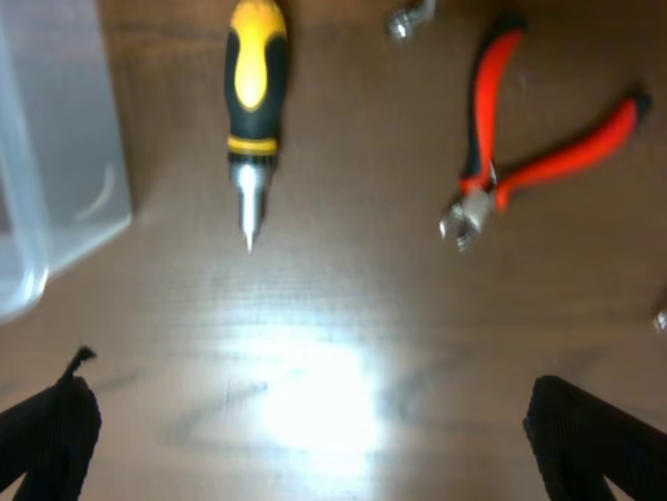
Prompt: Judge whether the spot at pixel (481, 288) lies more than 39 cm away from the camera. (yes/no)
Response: no

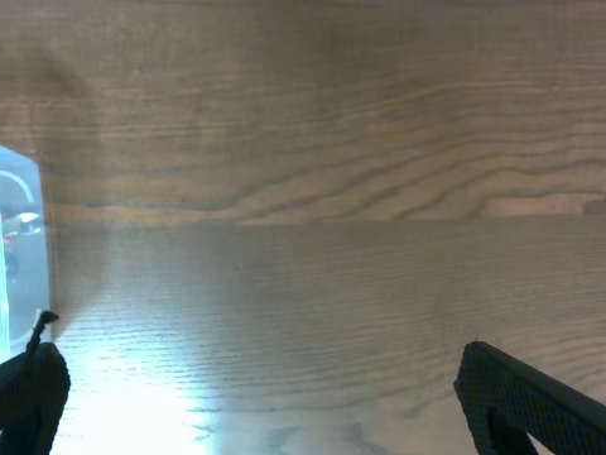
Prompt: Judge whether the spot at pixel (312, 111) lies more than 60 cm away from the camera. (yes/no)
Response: no

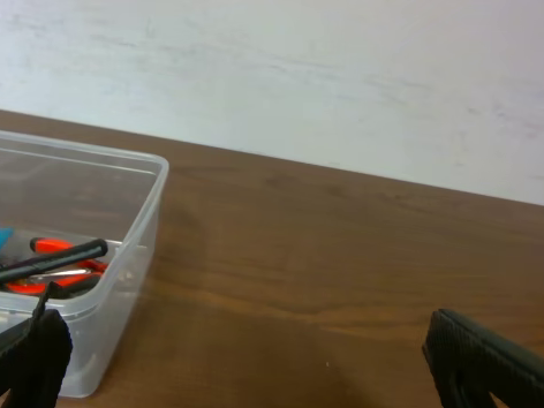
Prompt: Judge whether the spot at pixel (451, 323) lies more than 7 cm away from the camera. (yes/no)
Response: yes

